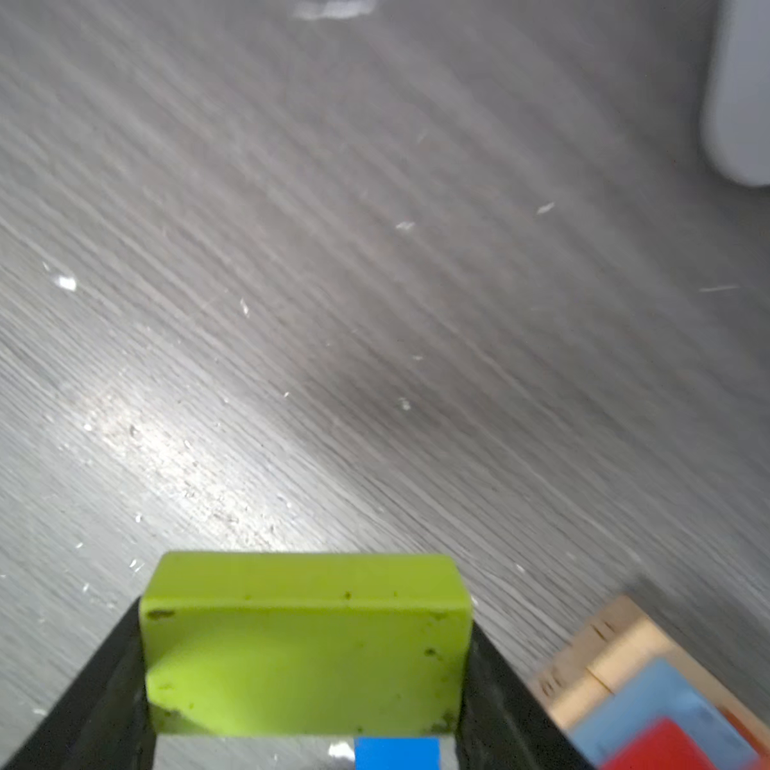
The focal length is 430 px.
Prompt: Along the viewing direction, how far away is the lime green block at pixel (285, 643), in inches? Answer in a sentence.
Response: The lime green block at pixel (285, 643) has a depth from the camera of 2.9 in.

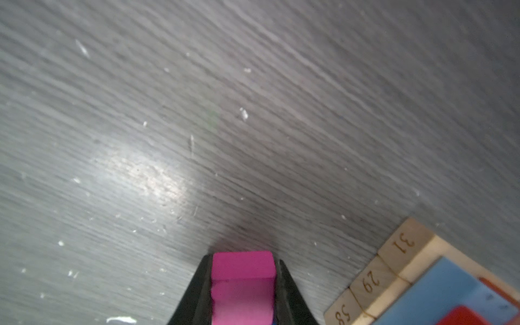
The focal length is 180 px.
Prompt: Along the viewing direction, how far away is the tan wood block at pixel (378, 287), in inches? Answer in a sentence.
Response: The tan wood block at pixel (378, 287) has a depth from the camera of 3.6 in.

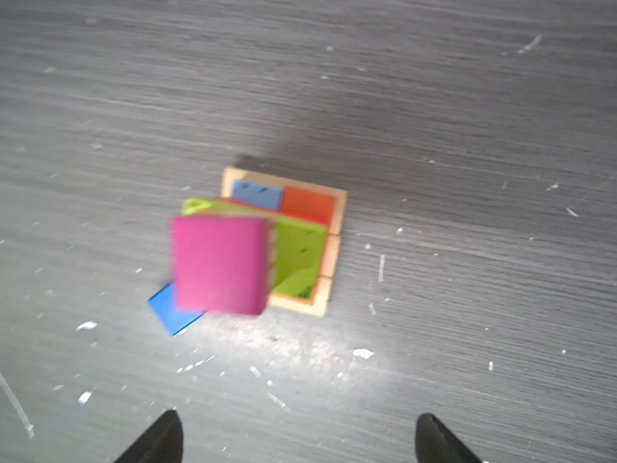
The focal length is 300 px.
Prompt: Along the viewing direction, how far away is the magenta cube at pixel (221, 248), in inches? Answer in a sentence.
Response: The magenta cube at pixel (221, 248) has a depth from the camera of 3.7 in.

